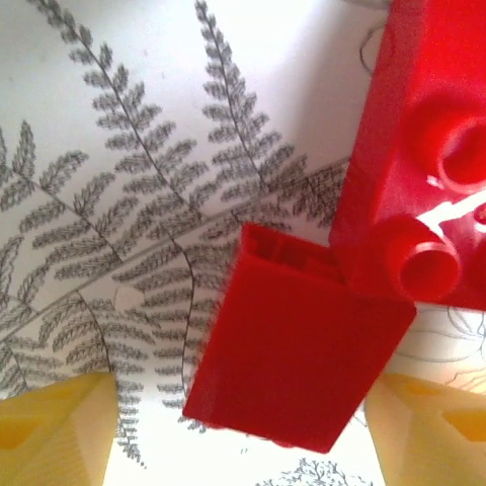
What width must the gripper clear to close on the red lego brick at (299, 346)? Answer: The red lego brick at (299, 346): about 1.2 inches.
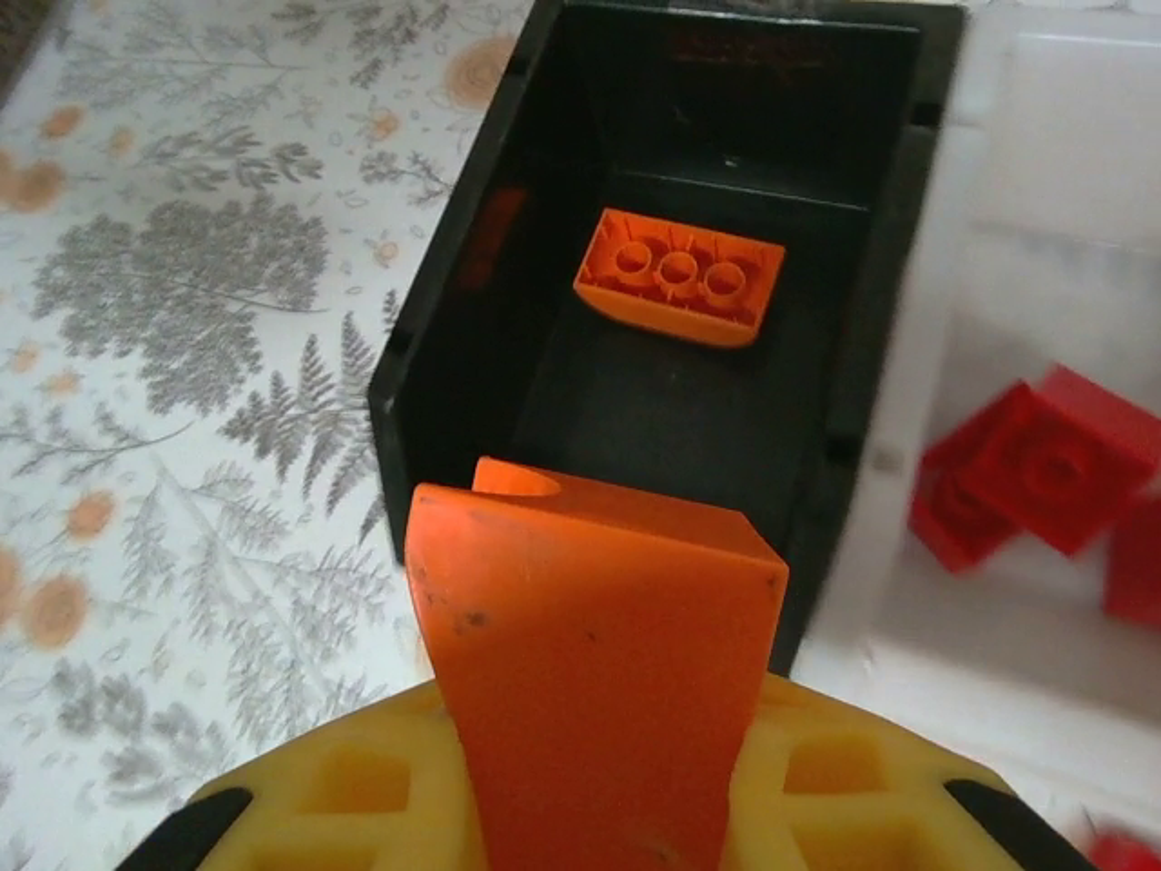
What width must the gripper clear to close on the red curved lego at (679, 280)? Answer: The red curved lego at (679, 280): about 1.4 inches.
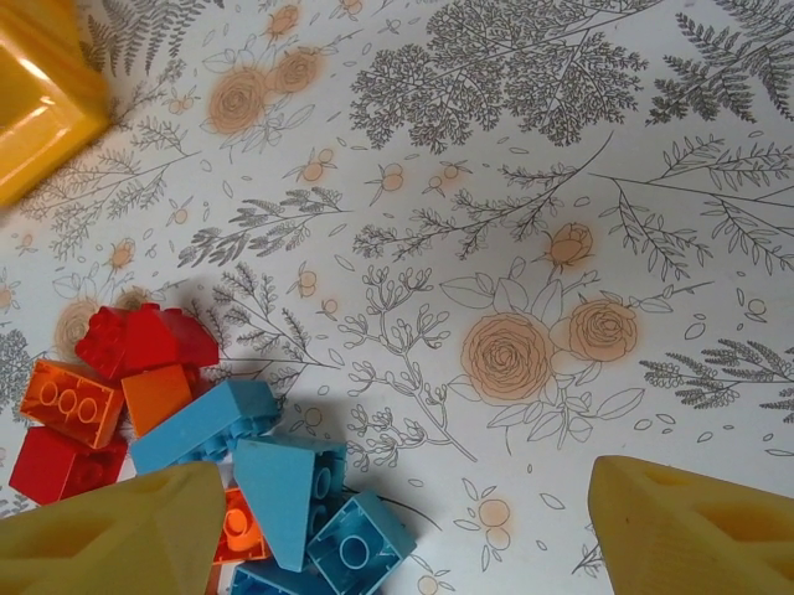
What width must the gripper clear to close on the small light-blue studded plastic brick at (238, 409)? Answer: The small light-blue studded plastic brick at (238, 409): about 1.2 inches.
